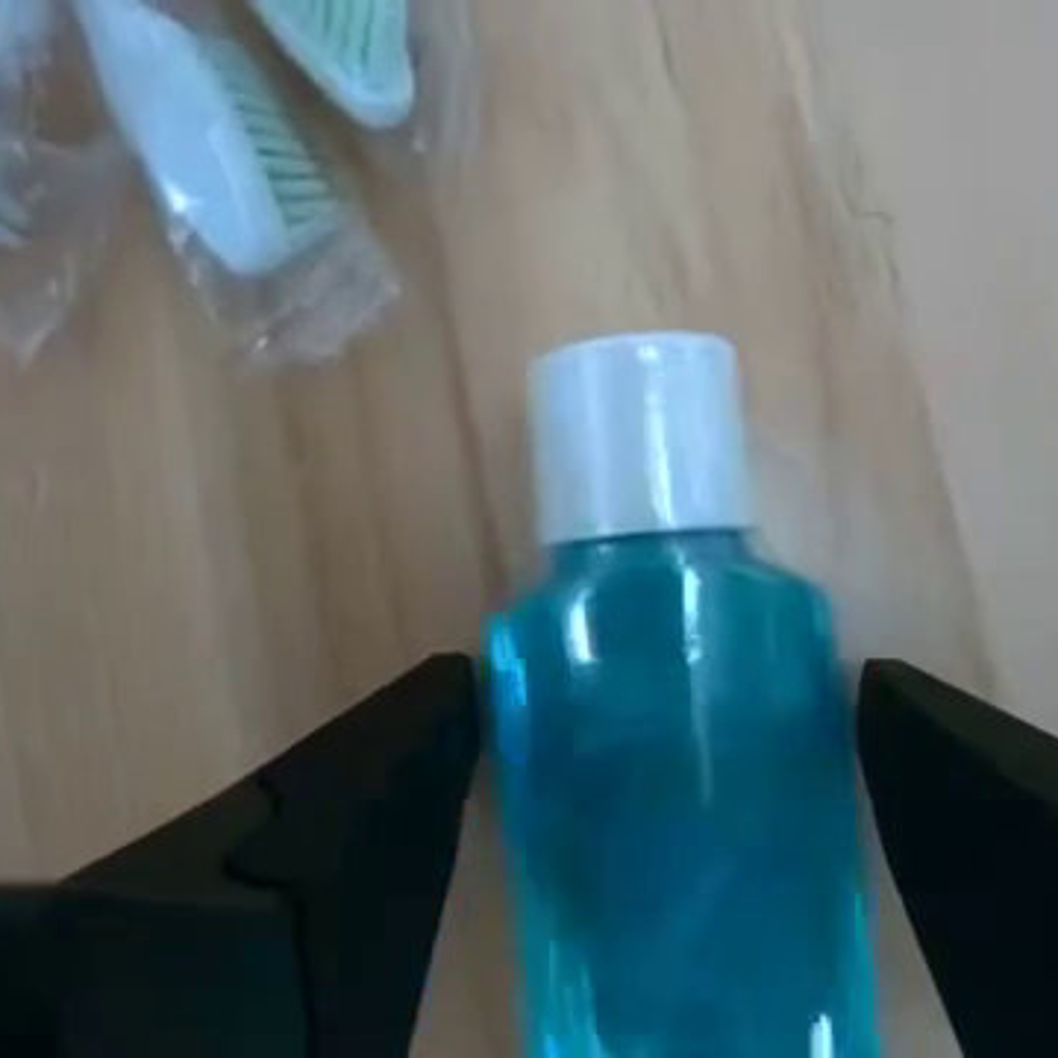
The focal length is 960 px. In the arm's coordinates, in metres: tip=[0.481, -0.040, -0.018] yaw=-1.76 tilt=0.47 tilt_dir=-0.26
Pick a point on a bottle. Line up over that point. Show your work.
Bottle: pixel (668, 703)
Going straight down, the gripper lands at: (665, 694)
Gap right in the picture ≈ -0.002 m
Gap up in the picture ≈ 0.001 m
Picture right, in the arm's axes = (cos(yaw), sin(yaw)) = (cos(-1.76), sin(-1.76)) = (-0.188, -0.982)
Picture up, in the arm's axes = (-sin(yaw), cos(yaw)) = (0.982, -0.188)
Move = gap right * picture right + gap up * picture up = -0.002 * (-0.188, -0.982) + 0.001 * (0.982, -0.188) = (0.001, 0.002) m
Goal = tip + move = (0.481, -0.040) + (0.001, 0.002) = (0.482, -0.038) m
Distance to move = sqrt(0.001^2 + 0.002^2) = 0.002 m
Already lined up (within 0.02 m)? 0.002 < 0.02, so yes
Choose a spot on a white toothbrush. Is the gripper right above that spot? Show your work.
White toothbrush: pixel (236, 177)
Going straight down, the gripper lands at: (665, 694)
Gap right in the picture ≈ -0.044 m
Gap up in the picture ≈ 0.052 m
Picture right, in the arm's axes = (cos(yaw), sin(yaw)) = (cos(-1.76), sin(-1.76)) = (-0.188, -0.982)
Picture up, in the arm's axes = (-sin(yaw), cos(yaw)) = (0.982, -0.188)
Move = gap right * picture right + gap up * picture up = -0.044 * (-0.188, -0.982) + 0.052 * (0.982, -0.188) = (0.059, 0.033) m
Goal = tip + move = (0.481, -0.040) + (0.059, 0.033) = (0.540, -0.007) m
Distance to move = sqrt(0.059^2 + 0.033^2) = 0.068 m
Lined up (within 0.02 m)? 0.068 >= 0.02, so no
